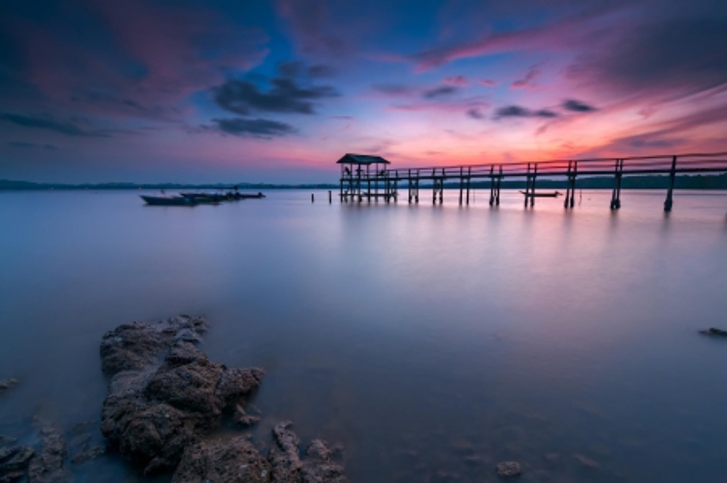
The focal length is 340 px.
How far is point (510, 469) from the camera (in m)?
2.852
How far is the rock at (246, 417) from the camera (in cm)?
357.2
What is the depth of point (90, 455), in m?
3.127
